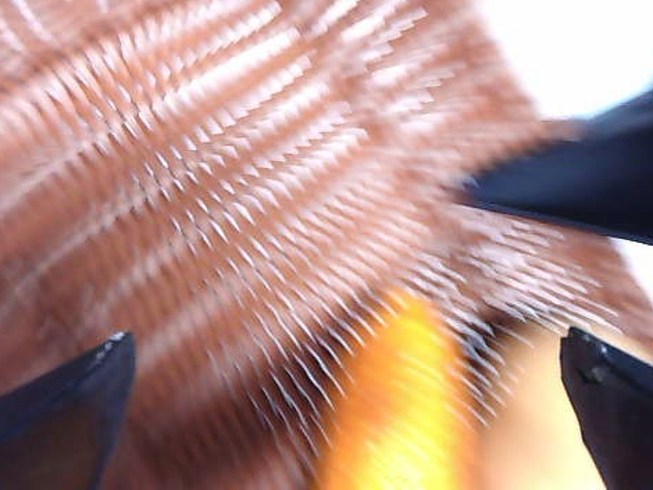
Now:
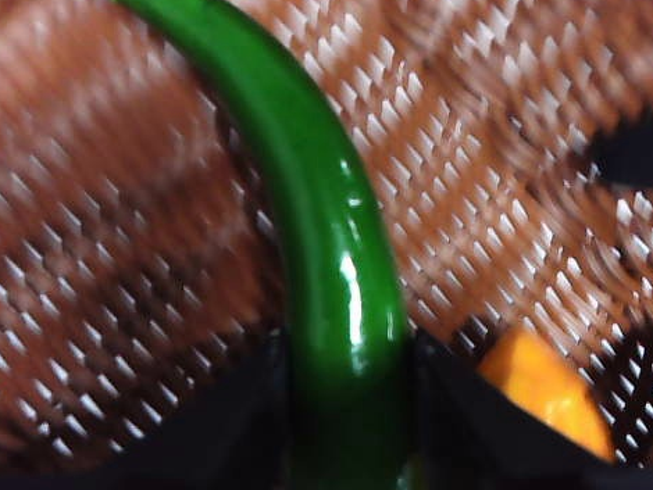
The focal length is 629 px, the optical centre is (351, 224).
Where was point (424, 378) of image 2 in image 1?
on the gripper
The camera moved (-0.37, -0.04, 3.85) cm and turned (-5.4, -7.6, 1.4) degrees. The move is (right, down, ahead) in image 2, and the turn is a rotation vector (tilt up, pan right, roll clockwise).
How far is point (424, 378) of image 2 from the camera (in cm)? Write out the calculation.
In image 1: it moves with the camera, so can't triangulate
Estimated depth: about 11.0 cm
